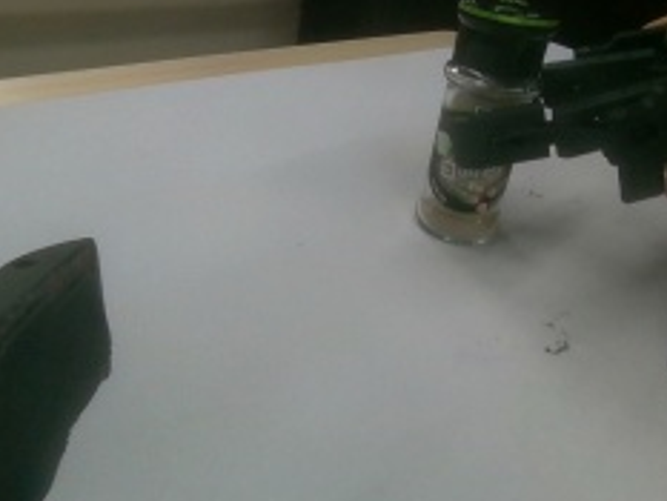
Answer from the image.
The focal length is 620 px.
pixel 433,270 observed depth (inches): 10.8
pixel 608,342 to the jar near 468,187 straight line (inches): 3.4
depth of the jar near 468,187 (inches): 11.0
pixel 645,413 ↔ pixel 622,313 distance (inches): 2.3
